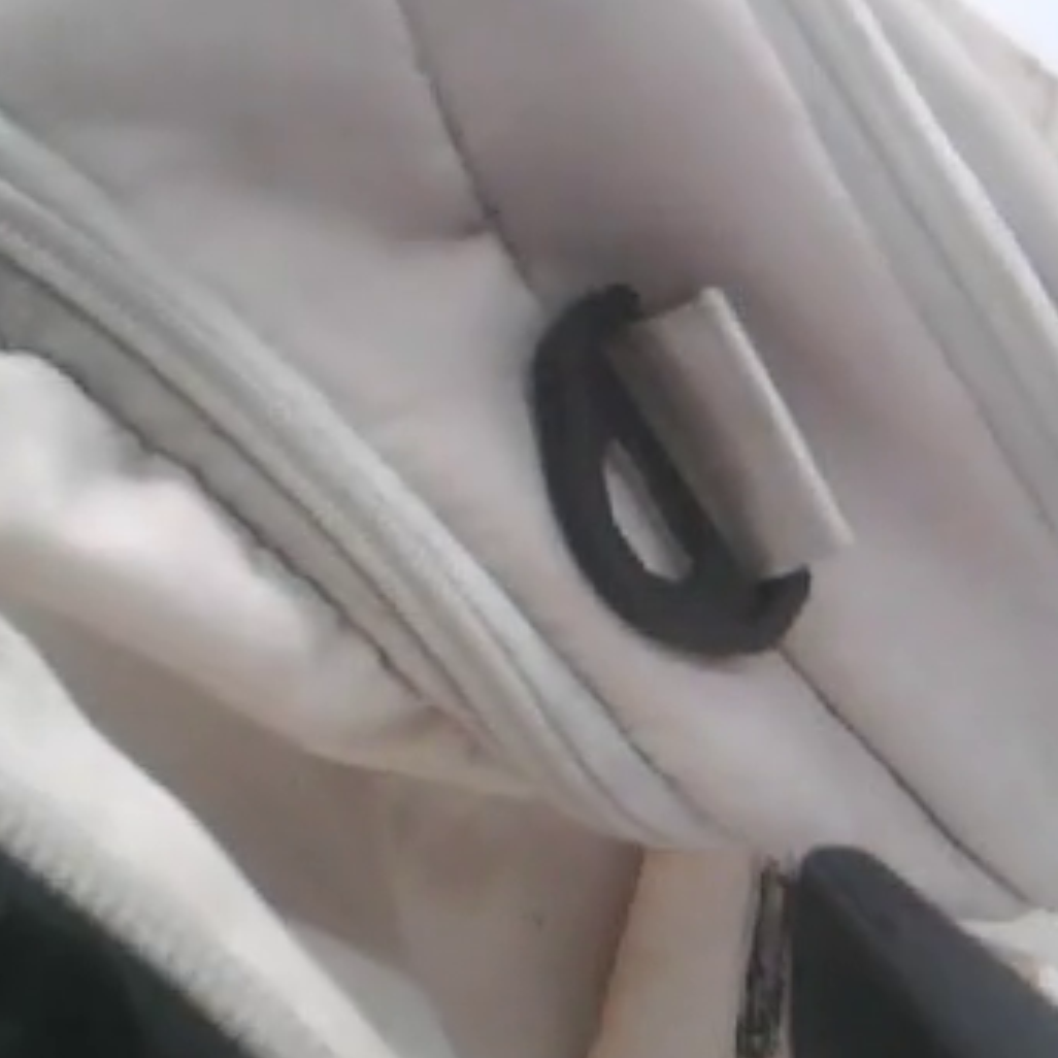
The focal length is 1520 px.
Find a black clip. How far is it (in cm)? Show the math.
Location: (706, 610)
Edge pixels: (546, 332), (747, 655)
Apparent size = √((747 − 546)² + (655 − 332)²) = 380 px
True size ≈ 4.8 cm
Distance = focal length × true size / apparent size = 1520 × 4.8 / 380 = 19.2 cm
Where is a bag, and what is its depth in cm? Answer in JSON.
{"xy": [740, 468], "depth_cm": 18.7}
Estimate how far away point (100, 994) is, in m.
0.10
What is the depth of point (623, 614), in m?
0.18
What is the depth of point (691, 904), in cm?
31.4
